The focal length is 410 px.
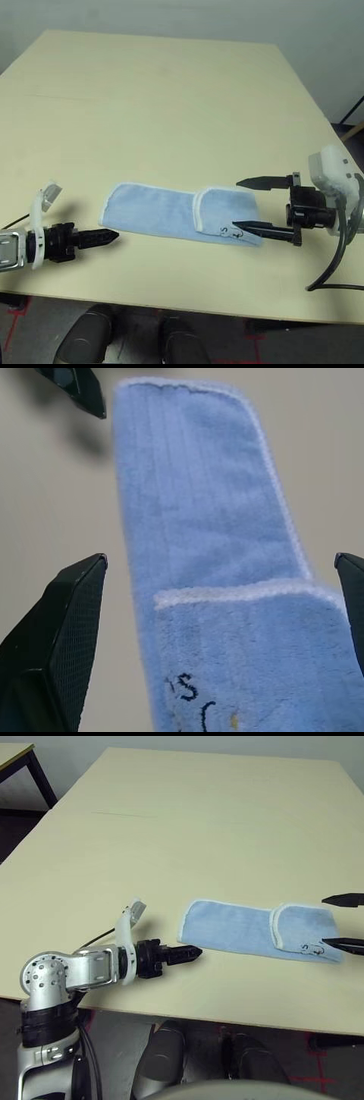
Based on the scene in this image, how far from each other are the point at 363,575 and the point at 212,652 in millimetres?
150

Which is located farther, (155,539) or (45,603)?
(155,539)

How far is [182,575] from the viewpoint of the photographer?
10.34 inches

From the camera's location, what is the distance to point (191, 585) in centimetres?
26.0

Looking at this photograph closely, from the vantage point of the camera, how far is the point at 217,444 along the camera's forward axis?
1.034 feet

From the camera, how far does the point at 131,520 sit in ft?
0.920

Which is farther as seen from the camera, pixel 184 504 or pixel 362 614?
pixel 184 504

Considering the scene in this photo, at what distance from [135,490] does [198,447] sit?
63mm

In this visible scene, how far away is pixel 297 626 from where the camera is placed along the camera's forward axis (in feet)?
0.809

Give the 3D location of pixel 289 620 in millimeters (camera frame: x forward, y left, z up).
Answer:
(248, -66, -43)

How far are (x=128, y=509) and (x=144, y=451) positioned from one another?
52 mm

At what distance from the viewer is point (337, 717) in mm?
227

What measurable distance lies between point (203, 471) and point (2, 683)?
0.243 meters

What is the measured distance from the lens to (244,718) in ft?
0.743

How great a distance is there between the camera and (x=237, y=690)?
233 millimetres

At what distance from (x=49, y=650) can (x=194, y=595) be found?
173 millimetres

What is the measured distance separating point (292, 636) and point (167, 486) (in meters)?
0.135

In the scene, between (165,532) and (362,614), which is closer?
(362,614)

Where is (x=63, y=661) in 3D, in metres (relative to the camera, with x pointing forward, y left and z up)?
(0.091, 0.027, -0.025)

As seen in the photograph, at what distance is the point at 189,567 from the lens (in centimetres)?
26.5

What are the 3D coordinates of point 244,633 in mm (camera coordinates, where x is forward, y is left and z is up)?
(245, -38, -51)
